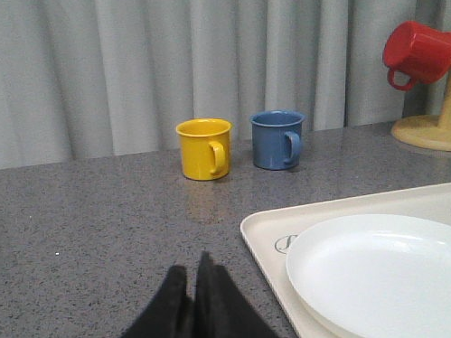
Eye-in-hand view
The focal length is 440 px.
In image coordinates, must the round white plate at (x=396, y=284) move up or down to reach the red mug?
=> up
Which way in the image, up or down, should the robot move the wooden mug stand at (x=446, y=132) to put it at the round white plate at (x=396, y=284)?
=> down
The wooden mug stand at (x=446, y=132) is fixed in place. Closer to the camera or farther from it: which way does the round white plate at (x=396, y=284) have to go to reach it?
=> farther
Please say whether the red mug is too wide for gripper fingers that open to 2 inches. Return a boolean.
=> true
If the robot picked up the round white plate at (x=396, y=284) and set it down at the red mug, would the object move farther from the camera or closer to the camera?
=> farther
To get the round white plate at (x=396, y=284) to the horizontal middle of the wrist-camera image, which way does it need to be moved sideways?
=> left
